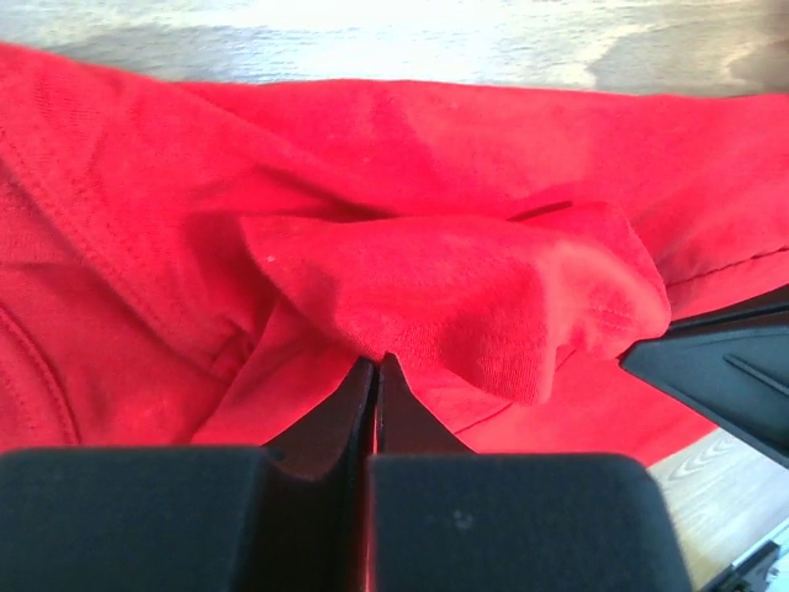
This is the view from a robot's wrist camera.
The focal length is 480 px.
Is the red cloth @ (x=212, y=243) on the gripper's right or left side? left
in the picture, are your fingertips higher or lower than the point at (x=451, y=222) lower
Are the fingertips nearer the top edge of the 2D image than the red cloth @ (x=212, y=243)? no
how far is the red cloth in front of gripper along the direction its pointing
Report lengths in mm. 24
